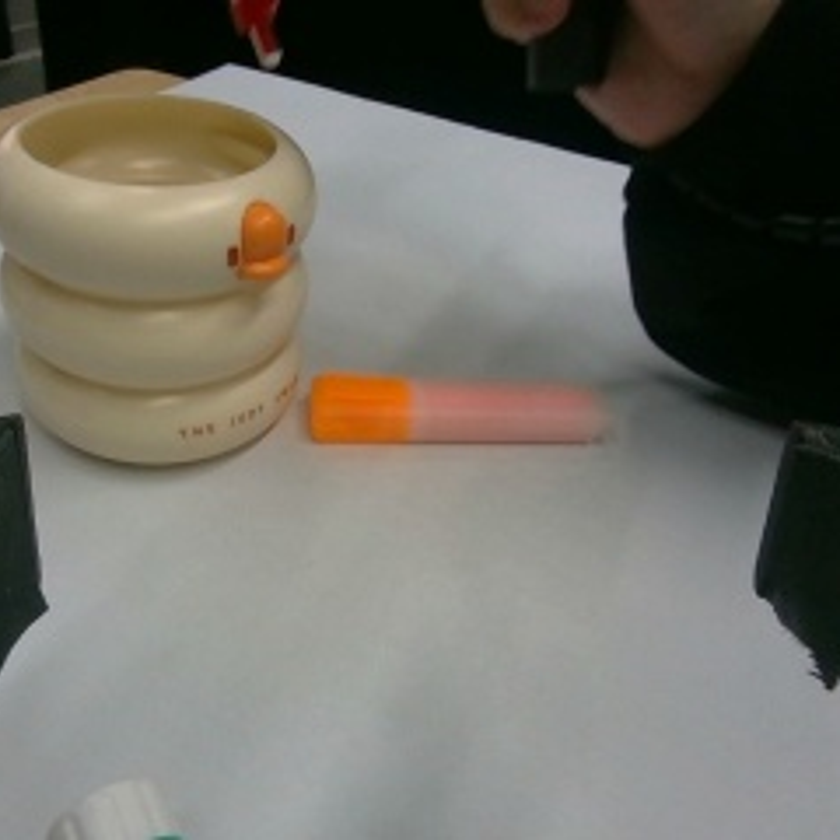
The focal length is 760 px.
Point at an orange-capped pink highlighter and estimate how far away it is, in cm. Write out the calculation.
Location: (369, 411)
Endpoints: (309, 407), (603, 407)
Apparent span = 603 − 309 = 294 px
Actual span ≈ 11.5 cm
Distance from the camera = focal length × actual span ÷ apparent span = 760 × 11.5 ÷ 294 = 29.7 cm
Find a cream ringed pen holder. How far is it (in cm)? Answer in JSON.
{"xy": [148, 190], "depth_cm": 20.5}
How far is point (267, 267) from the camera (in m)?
0.22
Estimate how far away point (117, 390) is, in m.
0.24
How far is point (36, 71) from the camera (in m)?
2.46
